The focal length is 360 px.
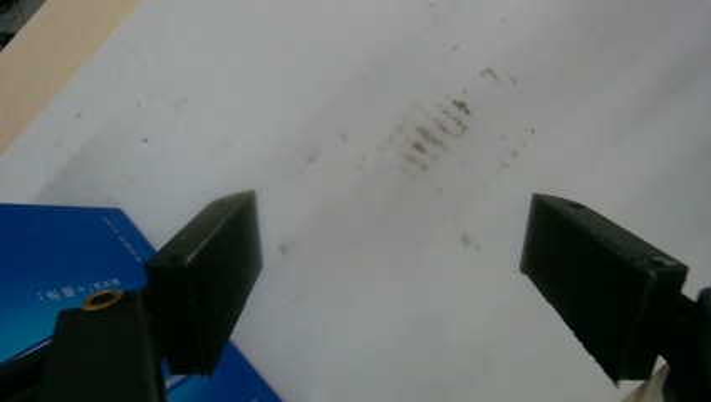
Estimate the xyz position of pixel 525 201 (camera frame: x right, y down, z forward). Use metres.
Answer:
(0.129, 0.001, 0.272)

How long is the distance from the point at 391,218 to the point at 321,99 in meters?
0.111

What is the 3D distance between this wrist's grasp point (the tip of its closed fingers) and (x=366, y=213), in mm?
174

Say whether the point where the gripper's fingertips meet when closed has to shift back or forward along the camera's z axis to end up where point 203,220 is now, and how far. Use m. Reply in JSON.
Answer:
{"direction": "back", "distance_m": 0.026}

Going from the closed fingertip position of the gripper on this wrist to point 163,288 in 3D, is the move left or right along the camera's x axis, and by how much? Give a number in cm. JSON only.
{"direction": "left", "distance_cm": 4.7}

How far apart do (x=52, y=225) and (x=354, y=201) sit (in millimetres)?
206

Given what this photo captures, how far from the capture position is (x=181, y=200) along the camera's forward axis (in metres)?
0.305

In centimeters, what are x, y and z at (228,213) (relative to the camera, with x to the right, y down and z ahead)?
(-3.0, 0.3, 8.7)

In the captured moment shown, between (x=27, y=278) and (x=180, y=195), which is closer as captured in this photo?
(x=27, y=278)

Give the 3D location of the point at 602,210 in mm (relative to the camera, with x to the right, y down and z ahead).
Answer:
(183, 7, 265)

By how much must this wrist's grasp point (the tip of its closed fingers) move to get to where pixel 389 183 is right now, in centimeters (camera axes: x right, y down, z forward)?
(1.7, -2.0, 17.2)

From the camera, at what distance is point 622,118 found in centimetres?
26.4

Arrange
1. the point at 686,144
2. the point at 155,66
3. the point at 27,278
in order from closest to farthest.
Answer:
the point at 27,278
the point at 686,144
the point at 155,66

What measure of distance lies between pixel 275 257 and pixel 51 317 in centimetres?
14.3

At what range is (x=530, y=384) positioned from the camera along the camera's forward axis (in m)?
0.269

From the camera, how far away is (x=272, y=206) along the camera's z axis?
0.295 metres

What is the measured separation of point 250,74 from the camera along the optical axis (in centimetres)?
30.1

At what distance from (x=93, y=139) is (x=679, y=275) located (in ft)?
1.277

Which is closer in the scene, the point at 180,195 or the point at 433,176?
the point at 433,176

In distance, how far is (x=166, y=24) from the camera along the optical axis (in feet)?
1.023

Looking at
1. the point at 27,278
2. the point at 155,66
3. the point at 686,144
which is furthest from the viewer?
the point at 155,66

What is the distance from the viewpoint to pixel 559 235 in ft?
0.289

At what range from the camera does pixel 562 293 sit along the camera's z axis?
0.287 feet

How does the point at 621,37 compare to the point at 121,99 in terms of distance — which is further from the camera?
the point at 121,99

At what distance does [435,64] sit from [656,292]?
25.0 cm

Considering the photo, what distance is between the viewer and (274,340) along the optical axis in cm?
29.2

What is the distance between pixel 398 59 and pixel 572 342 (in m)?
0.252
